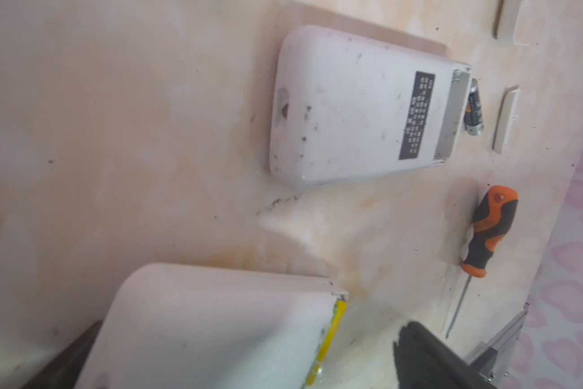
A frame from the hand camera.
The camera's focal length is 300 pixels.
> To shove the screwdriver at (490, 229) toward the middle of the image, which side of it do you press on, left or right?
right
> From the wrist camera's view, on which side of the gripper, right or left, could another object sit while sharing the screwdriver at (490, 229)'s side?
right
